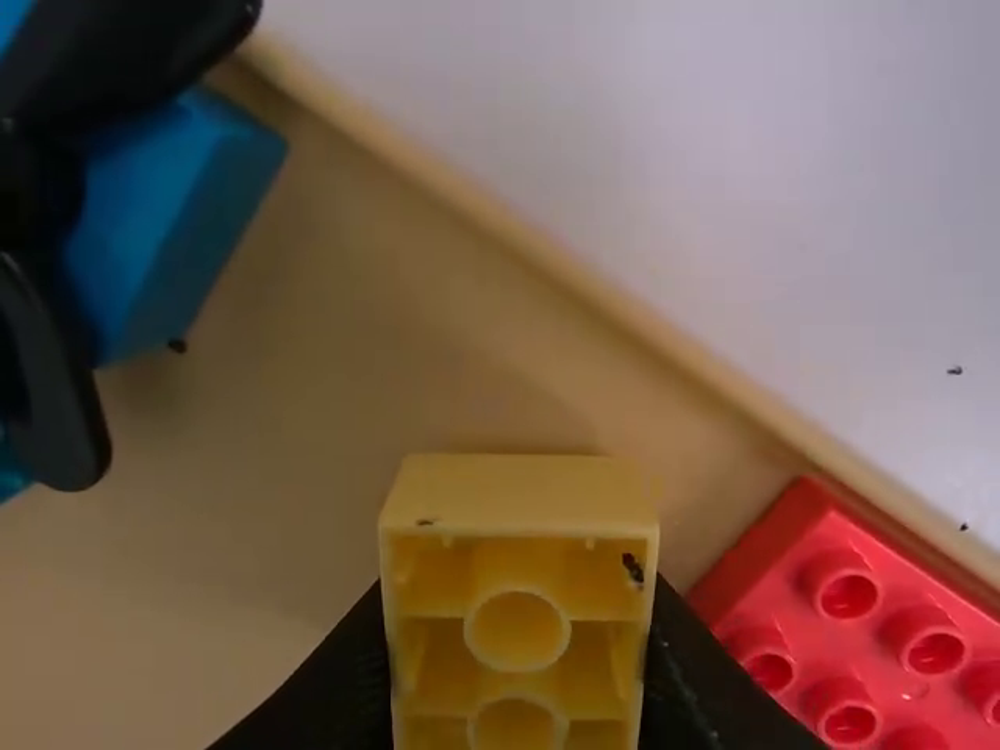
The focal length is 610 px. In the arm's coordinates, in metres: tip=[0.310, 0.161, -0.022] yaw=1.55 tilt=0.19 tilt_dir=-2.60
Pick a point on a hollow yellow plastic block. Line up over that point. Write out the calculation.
Hollow yellow plastic block: pixel (519, 497)
Spot straight below the gripper: (516, 602)
Gap right in the image ≈ 0.002 m
Gap up in the image ≈ 0.023 m
Image right, in the arm's axes = (cos(yaw), sin(yaw)) = (cos(1.55), sin(1.55)) = (0.021, 1.000)
Image up, in the arm's axes = (-sin(yaw), cos(yaw)) = (-1.000, 0.021)
Move = gap right × image right + gap up × image up = 0.002 × (0.021, 1.000) + 0.023 × (-1.000, 0.021) = (-0.023, 0.002) m
Target = tip + move = (0.310, 0.161) + (-0.023, 0.002) = (0.287, 0.163) m
Distance to move = √((-0.023)² + 0.002²) = 0.023 m
Already lined up (within 0.02 m)? 0.023 ≥ 0.02, so no
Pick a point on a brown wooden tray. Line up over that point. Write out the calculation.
Brown wooden tray: pixel (392, 346)
Spot straight below the gripper: (516, 602)
Gap right in the image ≈ -0.018 m
Gap up in the image ≈ 0.040 m
Image right, in the arm's axes = (cos(yaw), sin(yaw)) = (cos(1.55), sin(1.55)) = (0.021, 1.000)
Image up, in the arm's axes = (-sin(yaw), cos(yaw)) = (-1.000, 0.021)
Move = gap right × image right + gap up × image up = -0.018 × (0.021, 1.000) + 0.040 × (-1.000, 0.021) = (-0.040, -0.017) m
Target = tip + move = (0.310, 0.161) + (-0.040, -0.017) = (0.270, 0.144) m
Distance to move = √((-0.040)² + (-0.017)²) = 0.043 m
Already lined up (within 0.02 m)? 0.043 ≥ 0.02, so no
